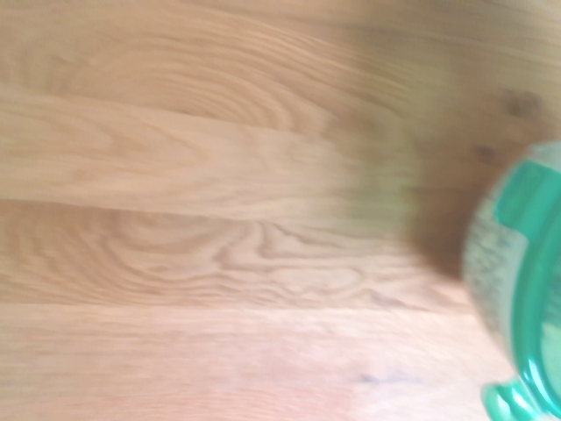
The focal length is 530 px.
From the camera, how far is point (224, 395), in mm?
326 mm
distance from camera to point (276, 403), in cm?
33.9 cm
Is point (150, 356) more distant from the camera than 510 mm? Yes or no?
no
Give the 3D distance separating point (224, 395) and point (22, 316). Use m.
0.125 m
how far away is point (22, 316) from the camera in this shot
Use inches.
10.7 in
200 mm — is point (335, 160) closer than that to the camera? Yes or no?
no
